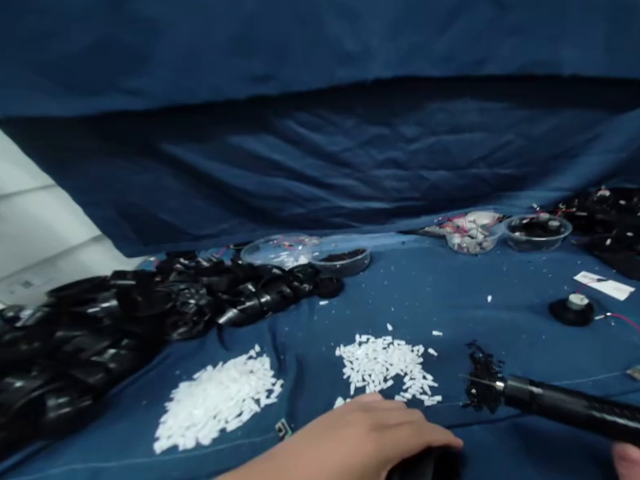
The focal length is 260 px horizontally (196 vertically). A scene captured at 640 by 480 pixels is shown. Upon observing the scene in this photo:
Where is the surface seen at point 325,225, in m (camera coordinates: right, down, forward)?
(0.015, -0.043, 0.633)

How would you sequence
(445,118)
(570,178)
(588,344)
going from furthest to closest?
1. (570,178)
2. (445,118)
3. (588,344)

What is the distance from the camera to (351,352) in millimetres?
358

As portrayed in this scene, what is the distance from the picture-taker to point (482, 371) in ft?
0.868

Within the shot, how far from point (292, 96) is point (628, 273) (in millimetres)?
688

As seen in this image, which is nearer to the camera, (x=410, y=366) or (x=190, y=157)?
(x=410, y=366)

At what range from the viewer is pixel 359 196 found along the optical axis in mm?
563

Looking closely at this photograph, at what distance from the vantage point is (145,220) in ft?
2.045

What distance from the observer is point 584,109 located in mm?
360

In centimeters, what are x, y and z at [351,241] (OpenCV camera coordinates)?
(8.0, 0.4, 67.5)

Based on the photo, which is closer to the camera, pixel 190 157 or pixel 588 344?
pixel 588 344

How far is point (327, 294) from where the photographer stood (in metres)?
0.492

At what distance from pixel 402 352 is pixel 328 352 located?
10.2cm

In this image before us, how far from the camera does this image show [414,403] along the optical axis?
0.267 metres

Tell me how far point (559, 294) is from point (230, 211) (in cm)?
64.9

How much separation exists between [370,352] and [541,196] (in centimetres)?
62.4

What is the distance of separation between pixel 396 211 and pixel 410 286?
255mm

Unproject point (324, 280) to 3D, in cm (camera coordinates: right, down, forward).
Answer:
(1.1, 10.2, 51.6)

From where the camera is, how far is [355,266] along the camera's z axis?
54.7 cm

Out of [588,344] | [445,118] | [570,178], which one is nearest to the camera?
[588,344]

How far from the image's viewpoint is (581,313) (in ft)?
0.879

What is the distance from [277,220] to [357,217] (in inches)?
6.74

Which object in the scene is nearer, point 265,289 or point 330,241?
point 265,289
